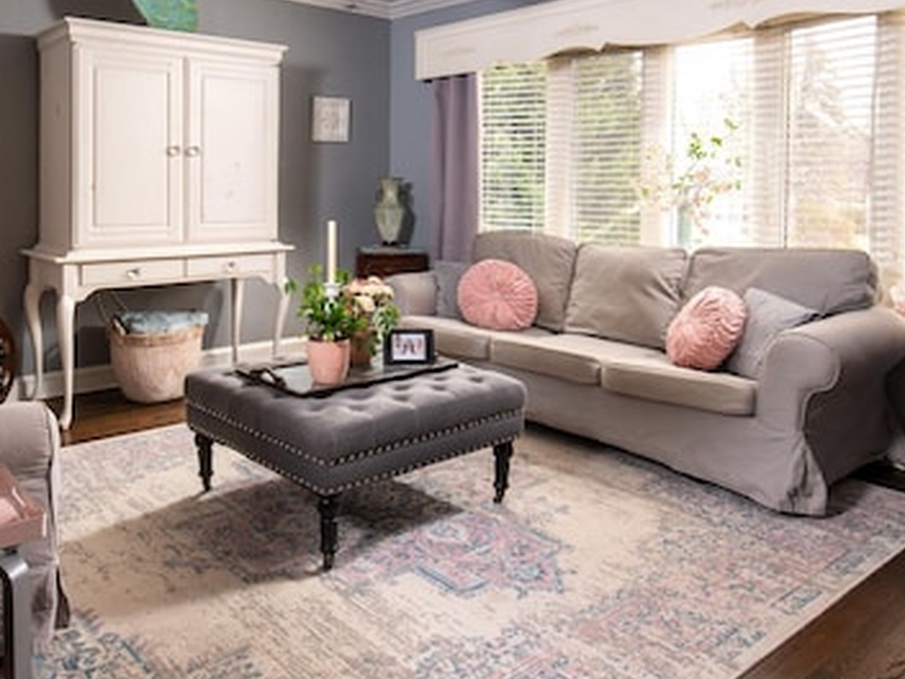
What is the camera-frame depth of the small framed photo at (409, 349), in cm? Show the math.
Edge pixels: (383, 346), (434, 346)
Real size across the line of sight ≈ 19.6 cm
Size in the image = 434 - 383 = 51 px
Focal length ≈ 830 px
Distance = focal length · real size / size in the image = 830 · 19.6 / 51 = 319.0 cm
